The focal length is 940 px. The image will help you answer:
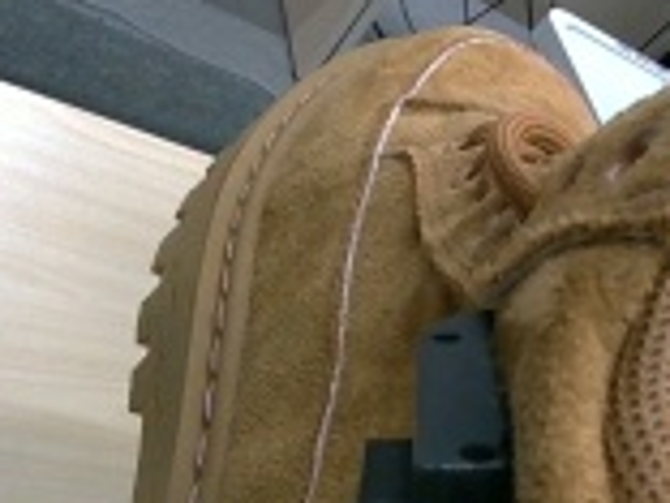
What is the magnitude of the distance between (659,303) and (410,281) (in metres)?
0.072

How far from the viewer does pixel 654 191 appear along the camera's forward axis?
87mm

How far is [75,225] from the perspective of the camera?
418mm

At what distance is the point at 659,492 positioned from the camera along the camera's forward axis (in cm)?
7.2

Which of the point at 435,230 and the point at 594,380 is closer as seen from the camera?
the point at 594,380

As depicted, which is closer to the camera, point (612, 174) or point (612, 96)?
point (612, 174)

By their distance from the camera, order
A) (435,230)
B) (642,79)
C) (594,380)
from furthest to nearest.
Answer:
(642,79) → (435,230) → (594,380)

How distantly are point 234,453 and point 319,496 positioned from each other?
2.1 centimetres

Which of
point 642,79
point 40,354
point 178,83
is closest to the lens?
point 40,354

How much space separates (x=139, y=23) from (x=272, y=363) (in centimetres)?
165.1

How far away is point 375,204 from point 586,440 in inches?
3.61

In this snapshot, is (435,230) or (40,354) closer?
(435,230)

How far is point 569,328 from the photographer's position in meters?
0.085

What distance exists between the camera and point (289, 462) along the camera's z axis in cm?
14.1

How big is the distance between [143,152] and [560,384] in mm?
413

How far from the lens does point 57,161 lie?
1.437 feet

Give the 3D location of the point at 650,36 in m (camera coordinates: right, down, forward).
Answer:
(0.624, -0.423, 1.804)

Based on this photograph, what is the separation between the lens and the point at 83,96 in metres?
1.512

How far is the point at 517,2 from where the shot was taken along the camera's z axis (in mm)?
1709

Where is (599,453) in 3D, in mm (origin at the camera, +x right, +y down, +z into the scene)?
(23, 17, 76)

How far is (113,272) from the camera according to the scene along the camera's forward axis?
16.18 inches

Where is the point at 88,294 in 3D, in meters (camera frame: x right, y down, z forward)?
(-0.098, 0.018, 0.396)

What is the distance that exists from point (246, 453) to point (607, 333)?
0.260ft
